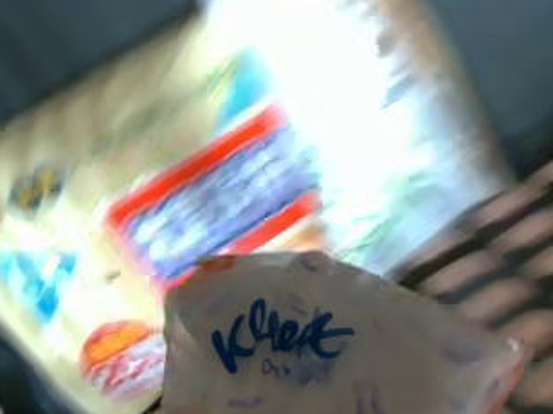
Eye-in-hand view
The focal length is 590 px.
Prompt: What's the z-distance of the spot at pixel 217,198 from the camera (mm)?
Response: 224

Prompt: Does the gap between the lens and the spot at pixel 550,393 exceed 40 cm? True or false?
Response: False.

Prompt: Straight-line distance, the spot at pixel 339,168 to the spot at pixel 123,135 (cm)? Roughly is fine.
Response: 8

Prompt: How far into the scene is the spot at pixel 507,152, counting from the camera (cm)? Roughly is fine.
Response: 27

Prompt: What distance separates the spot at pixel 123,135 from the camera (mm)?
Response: 219

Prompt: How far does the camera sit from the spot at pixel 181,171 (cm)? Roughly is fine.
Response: 22

